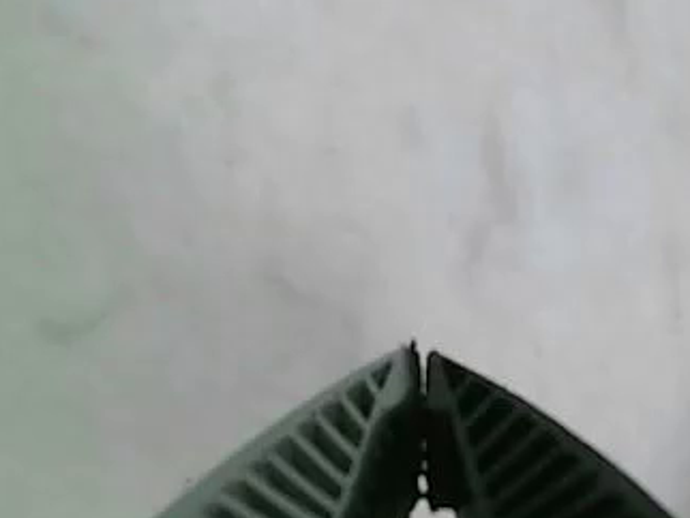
how far between the spot at pixel [356, 435] and the spot at pixel [198, 382]
[centimeters] Reply in plain English. Answer: The spot at pixel [356, 435] and the spot at pixel [198, 382] sit about 6.3 centimetres from each other.
From this vantage point, how far off is the spot at pixel [356, 435]? [centimeters] Reply in plain English. Answer: From the lens, the spot at pixel [356, 435] is about 11.2 centimetres away.
Kindly provide the distance between the spot at pixel [178, 292] and the spot at pixel [318, 54]. [centimeters] Reply in plain English. Answer: Between the spot at pixel [178, 292] and the spot at pixel [318, 54], the distance is 4.7 centimetres.
Estimate how far from the lens the spot at pixel [318, 54] is. [centimeters] Reply in plain English. Answer: From the lens, the spot at pixel [318, 54] is about 16.4 centimetres away.
What's the spatial distance between the spot at pixel [641, 238] and the spot at pixel [673, 195]? [centimeters] Reply in plain English. Answer: distance from the spot at pixel [641, 238] to the spot at pixel [673, 195] is roughly 0.9 centimetres
Give the depth of the spot at pixel [178, 292] relative to the camera. [centimeters] Reply in plain English. Answer: The estimated depth of the spot at pixel [178, 292] from the camera is 17.1 centimetres.
Estimate depth: the spot at pixel [673, 195]. [centimeters] Reply in plain English. Answer: In camera coordinates, the spot at pixel [673, 195] has a depth of 14.8 centimetres.
